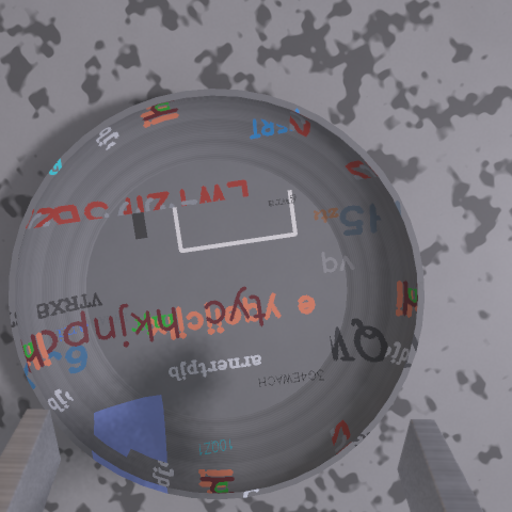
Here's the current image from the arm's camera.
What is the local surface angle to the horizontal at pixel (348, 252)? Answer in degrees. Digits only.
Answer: 30
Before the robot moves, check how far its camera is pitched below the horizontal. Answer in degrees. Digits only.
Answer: 83
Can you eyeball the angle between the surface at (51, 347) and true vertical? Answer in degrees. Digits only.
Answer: 47
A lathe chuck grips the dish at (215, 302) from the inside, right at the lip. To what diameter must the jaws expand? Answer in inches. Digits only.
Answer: 4.1
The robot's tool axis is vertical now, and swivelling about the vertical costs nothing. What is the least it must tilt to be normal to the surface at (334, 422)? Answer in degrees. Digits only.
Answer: 45
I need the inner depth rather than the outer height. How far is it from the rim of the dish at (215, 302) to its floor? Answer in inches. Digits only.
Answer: 0.6
